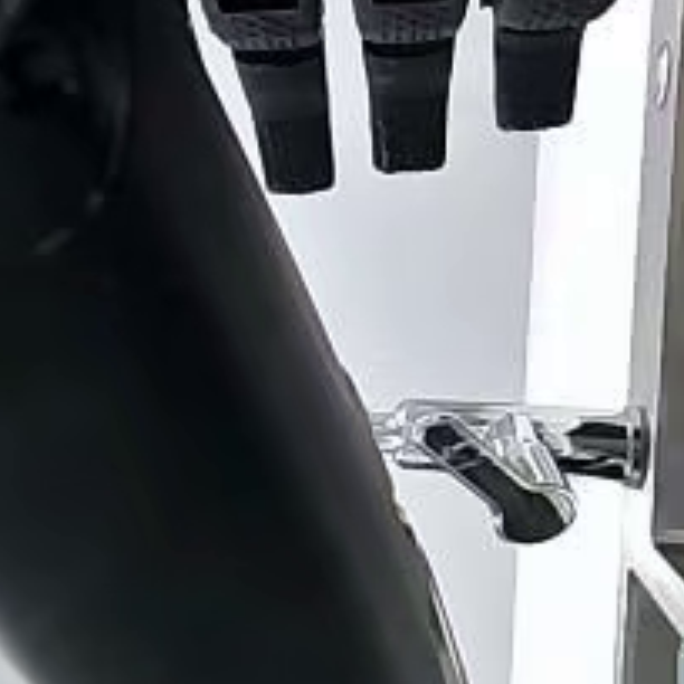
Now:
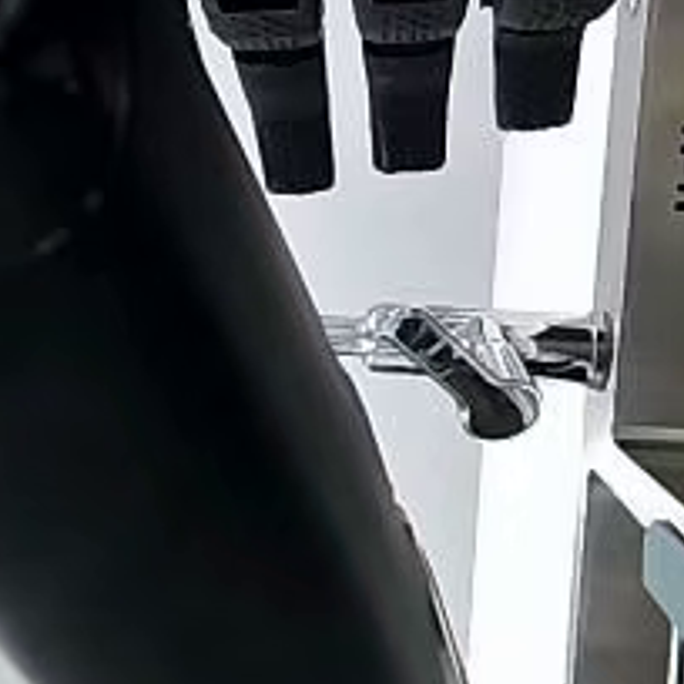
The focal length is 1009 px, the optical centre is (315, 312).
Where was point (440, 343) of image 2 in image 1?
[467, 443]
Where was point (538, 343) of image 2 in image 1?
[571, 440]
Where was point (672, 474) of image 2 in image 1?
out of view
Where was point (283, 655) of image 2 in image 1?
on the gripper
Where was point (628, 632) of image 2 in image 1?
out of view
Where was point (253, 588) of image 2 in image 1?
on the gripper
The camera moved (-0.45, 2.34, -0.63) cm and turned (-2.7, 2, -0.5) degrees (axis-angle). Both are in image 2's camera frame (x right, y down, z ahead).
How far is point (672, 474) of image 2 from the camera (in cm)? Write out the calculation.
Same point in image 1: out of view, so can't triangulate
Estimated depth: about 44.7 cm
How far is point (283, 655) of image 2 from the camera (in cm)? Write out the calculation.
Same point in image 1: it moves with the camera, so can't triangulate
Estimated depth: about 7.4 cm
